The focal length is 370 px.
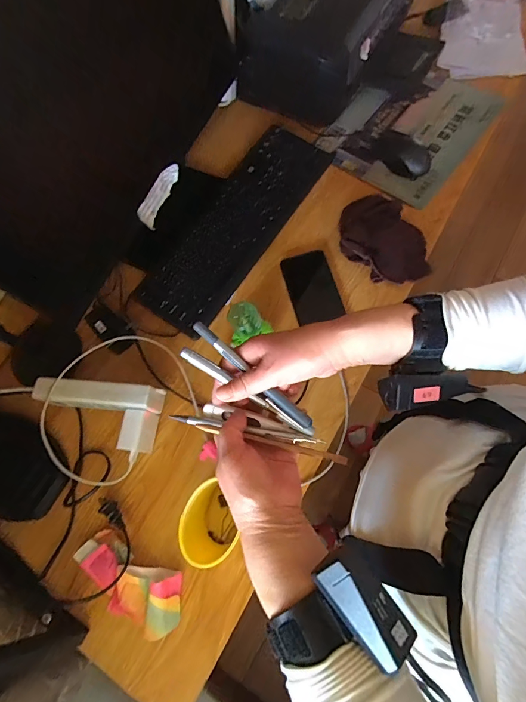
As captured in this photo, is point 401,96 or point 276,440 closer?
point 276,440

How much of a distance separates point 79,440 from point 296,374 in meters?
0.41

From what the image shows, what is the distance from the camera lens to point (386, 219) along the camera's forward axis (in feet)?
1.94

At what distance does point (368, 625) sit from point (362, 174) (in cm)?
68.6

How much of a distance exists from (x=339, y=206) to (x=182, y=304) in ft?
1.07

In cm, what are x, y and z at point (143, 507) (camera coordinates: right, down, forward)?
(-17.2, 22.5, 52.6)

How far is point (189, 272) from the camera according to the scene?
60.8 centimetres

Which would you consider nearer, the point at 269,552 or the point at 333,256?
the point at 269,552

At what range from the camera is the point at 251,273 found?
621 millimetres

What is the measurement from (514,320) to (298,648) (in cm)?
28.2

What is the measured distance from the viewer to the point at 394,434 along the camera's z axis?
394 millimetres

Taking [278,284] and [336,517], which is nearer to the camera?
[278,284]

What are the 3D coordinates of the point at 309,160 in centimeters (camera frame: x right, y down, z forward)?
(8.7, -35.3, 67.7)

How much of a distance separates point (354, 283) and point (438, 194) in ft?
0.78

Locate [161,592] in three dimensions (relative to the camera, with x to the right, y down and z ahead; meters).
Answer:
(-0.124, 0.295, 0.447)

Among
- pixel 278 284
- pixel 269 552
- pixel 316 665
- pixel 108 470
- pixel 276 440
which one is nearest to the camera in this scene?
pixel 316 665

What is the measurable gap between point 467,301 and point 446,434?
0.14 metres

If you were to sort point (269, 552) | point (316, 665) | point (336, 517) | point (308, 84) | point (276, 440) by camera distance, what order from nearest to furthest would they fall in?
point (316, 665) < point (269, 552) < point (276, 440) < point (308, 84) < point (336, 517)

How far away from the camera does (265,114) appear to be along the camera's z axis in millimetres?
722

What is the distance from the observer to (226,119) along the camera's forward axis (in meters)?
0.72

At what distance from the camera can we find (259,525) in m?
0.28

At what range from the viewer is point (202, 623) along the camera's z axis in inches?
17.29

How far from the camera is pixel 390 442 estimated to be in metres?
0.39
